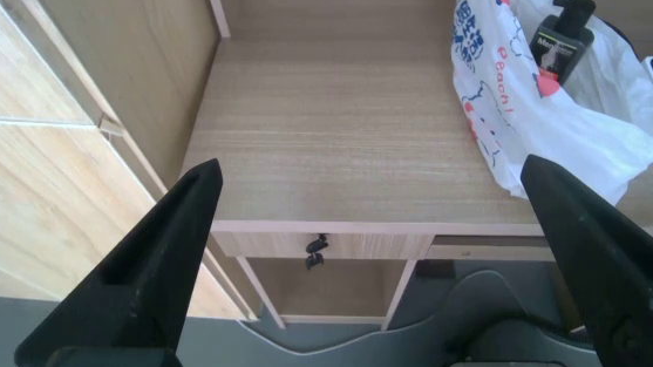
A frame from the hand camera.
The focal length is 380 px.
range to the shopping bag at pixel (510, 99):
41.4 cm.
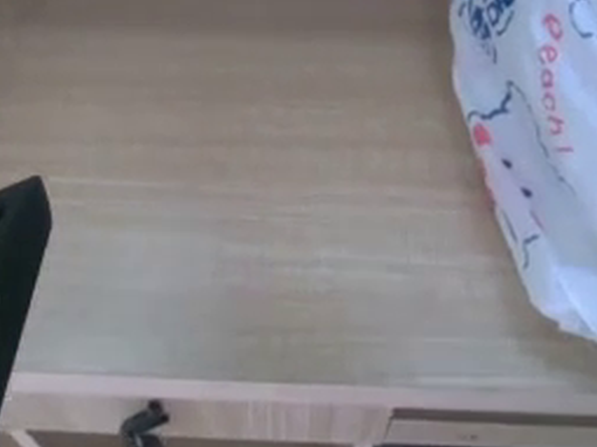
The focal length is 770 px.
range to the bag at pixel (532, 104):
41.4 cm.
